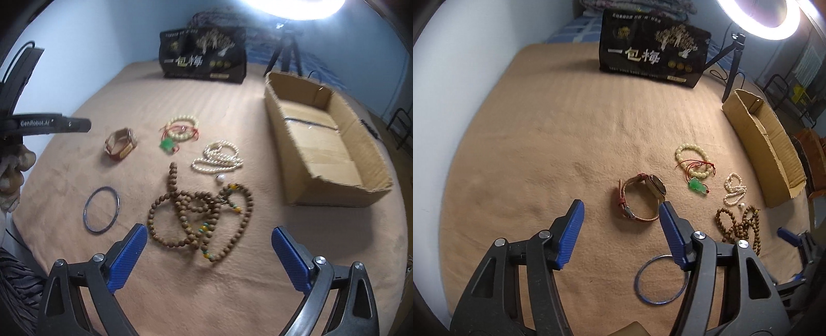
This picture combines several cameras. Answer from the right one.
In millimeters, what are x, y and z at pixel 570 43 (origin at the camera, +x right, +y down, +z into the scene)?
(-159, -390, 390)

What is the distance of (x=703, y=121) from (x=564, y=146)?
26.0 cm

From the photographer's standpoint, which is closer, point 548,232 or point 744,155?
point 548,232

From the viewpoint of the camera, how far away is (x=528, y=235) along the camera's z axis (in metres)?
0.160

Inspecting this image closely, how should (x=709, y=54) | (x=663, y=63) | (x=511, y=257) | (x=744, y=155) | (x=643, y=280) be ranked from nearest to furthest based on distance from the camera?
(x=511, y=257), (x=643, y=280), (x=744, y=155), (x=663, y=63), (x=709, y=54)

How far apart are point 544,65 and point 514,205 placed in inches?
13.59

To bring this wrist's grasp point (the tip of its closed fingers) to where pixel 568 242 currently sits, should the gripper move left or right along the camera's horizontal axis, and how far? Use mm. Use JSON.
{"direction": "left", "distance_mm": 28}

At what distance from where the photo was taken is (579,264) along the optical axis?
15.4cm

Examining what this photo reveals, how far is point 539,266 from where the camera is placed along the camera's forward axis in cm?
5.0

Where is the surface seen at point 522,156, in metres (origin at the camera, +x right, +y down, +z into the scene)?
(-0.144, -0.010, 0.204)

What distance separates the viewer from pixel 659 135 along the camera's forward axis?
247mm

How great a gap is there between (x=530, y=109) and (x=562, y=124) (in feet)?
0.262

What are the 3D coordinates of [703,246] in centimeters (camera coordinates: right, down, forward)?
(4.1, 4.1, 6.2)

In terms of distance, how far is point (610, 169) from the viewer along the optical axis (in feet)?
0.694

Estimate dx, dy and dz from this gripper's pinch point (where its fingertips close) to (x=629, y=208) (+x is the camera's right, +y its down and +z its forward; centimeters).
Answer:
(1.1, 1.7, 4.6)

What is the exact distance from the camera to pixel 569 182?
19.7 cm

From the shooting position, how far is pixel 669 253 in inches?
6.66

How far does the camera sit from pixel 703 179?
0.219 metres

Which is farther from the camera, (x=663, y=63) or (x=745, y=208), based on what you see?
(x=663, y=63)

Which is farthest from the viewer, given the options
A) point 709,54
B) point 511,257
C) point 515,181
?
point 709,54

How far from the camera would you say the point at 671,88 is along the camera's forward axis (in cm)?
31.6

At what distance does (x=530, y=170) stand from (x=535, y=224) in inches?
2.97

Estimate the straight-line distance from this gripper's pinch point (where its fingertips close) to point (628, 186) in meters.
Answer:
0.074

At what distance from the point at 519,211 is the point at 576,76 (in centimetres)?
28.7

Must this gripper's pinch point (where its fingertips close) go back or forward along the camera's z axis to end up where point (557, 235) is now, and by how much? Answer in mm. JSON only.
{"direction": "back", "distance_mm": 58}

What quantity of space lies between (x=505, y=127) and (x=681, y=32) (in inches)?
15.34

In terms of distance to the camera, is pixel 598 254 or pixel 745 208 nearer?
pixel 598 254
